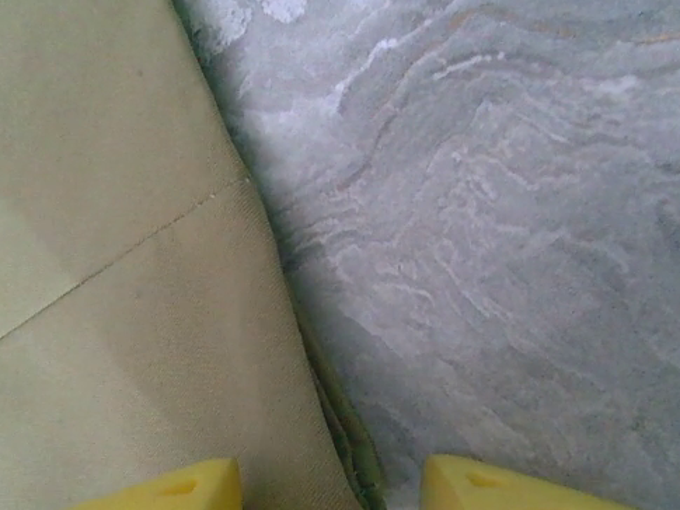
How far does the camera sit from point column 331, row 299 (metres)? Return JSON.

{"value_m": 0.101}

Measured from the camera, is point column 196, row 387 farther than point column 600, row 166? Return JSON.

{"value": true}

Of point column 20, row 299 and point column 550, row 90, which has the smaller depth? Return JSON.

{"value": "point column 550, row 90"}

